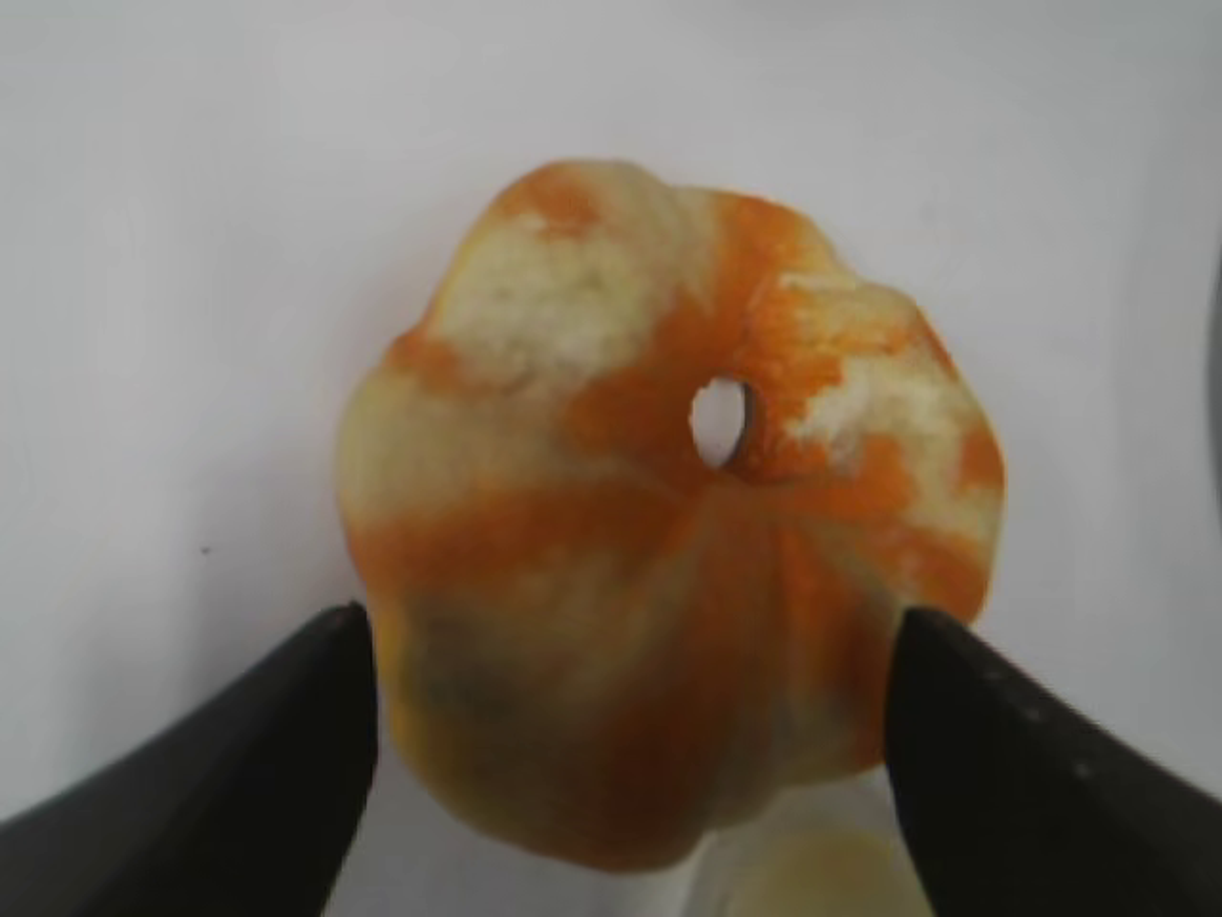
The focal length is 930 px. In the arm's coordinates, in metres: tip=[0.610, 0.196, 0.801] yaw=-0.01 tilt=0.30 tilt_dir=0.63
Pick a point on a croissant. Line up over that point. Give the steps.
Croissant: at (669, 516)
Going straight down, the gripper lands at: (633, 685)
Offset right in the picture ≈ 0.003 m
Offset up in the picture ≈ 0.024 m
Picture right, in the arm's axes = (cos(yaw), sin(yaw)) = (cos(-0.01), sin(-0.01)) = (1.000, -0.010)
Picture up, in the arm's axes = (-sin(yaw), cos(yaw)) = (0.010, 1.000)
Move = offset right × picture right + offset up × picture up = 0.003 × (1.000, -0.010) + 0.024 × (0.010, 1.000) = (0.003, 0.024) m
New position = tip + move = (0.610, 0.196) + (0.003, 0.024) = (0.613, 0.220) m
Length of the move = √(0.003² + 0.024²) = 0.024 m
Already lined up (within 0.02 m)? 0.024 ≥ 0.02, so no
